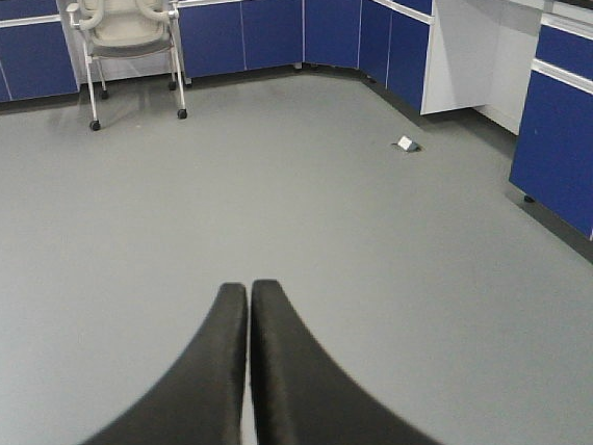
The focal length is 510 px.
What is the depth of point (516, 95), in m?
2.261
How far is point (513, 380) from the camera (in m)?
1.223
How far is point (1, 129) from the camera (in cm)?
279.4
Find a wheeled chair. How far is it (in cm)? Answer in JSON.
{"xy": [126, 14], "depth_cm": 251.2}
